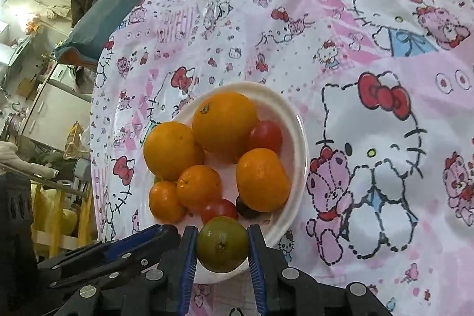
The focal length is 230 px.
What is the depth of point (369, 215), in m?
0.12
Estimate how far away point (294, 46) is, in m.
0.20
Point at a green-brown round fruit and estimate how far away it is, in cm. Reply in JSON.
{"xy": [222, 244], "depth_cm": 10.3}
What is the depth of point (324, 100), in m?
0.16
